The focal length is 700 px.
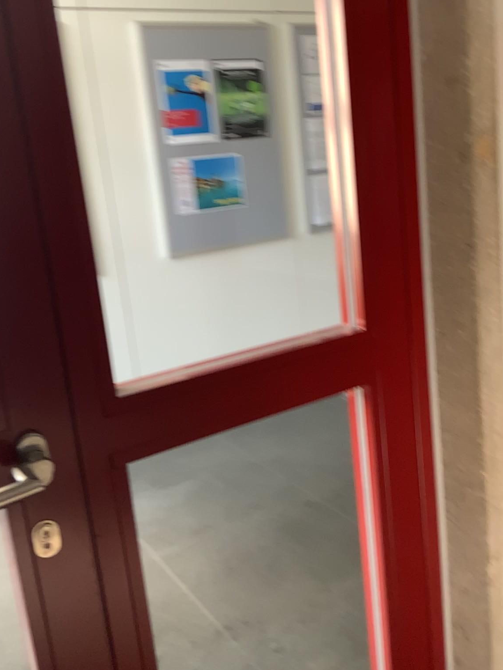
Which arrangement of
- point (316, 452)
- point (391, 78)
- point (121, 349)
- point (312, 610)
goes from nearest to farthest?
1. point (391, 78)
2. point (312, 610)
3. point (316, 452)
4. point (121, 349)

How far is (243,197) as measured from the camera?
3.99m

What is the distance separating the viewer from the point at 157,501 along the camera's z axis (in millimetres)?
2971

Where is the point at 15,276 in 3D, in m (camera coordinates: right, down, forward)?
(-0.27, -0.07, 0.80)

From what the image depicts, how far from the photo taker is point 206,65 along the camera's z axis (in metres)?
3.73

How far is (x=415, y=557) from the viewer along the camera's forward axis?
1.24 meters

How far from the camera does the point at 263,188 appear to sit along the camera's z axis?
406 centimetres

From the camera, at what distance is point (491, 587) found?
1234 mm

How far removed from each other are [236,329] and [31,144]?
3357mm

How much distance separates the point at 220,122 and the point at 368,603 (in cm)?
309

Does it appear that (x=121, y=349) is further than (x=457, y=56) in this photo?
Yes

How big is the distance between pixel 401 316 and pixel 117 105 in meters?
2.80

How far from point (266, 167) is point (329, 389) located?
316 centimetres

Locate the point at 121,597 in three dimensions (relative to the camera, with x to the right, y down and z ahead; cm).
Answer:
(-17, 34, 94)

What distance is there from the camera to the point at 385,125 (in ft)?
3.43

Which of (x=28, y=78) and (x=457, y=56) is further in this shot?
(x=457, y=56)

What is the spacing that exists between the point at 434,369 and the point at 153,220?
9.08 feet

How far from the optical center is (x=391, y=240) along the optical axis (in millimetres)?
1093

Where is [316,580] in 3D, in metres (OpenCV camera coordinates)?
(0.21, 0.80, 2.32)

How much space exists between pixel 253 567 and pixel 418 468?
4.49 ft

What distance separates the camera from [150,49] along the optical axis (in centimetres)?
355

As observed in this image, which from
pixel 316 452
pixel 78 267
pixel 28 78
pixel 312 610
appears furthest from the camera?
pixel 316 452

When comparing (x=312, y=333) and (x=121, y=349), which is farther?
(x=121, y=349)
